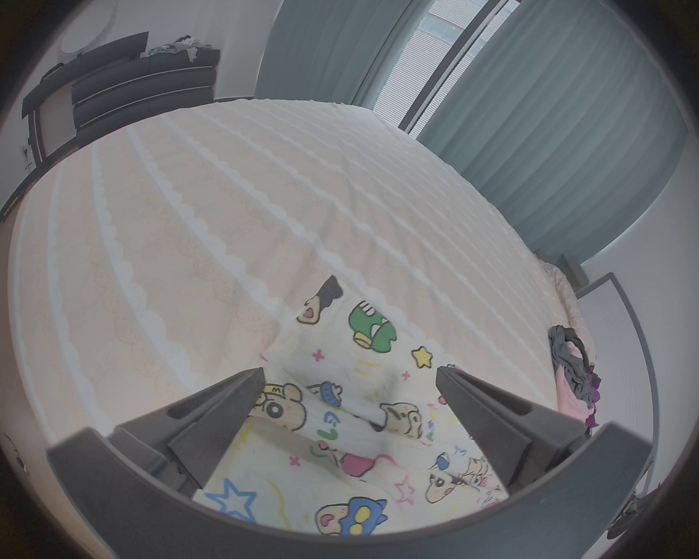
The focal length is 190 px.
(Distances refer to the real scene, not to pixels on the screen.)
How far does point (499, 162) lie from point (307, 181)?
1.427 m

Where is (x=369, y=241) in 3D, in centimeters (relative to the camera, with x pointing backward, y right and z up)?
(-22.9, 2.5, 4.6)

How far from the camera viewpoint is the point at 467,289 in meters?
0.276

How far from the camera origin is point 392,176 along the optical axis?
386 millimetres

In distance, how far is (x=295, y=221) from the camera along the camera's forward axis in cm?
19.5

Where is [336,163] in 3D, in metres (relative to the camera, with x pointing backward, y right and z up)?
(-0.308, -0.023, 0.209)

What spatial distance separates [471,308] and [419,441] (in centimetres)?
21.1

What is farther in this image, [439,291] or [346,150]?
[346,150]

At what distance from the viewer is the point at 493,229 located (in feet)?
1.941

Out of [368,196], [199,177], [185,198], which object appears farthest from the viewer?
[368,196]

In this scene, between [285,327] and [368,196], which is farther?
[368,196]

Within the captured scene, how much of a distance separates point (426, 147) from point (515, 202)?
0.762 m

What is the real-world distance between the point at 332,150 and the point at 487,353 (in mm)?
445

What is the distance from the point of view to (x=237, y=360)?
0.111 meters

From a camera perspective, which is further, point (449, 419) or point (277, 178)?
point (277, 178)

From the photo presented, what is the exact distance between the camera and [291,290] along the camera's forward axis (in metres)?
0.154

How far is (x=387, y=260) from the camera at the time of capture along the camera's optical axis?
22.5 cm

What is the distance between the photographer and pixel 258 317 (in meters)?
0.132

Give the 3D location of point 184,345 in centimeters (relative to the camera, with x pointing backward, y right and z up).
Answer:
(-9.8, -11.1, -4.5)

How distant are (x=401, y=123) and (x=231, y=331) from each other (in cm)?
167.8

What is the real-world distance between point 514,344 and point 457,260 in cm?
19.4

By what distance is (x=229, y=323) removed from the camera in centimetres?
12.0

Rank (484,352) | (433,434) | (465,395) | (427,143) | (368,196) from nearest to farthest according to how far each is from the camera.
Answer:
(465,395)
(433,434)
(484,352)
(368,196)
(427,143)
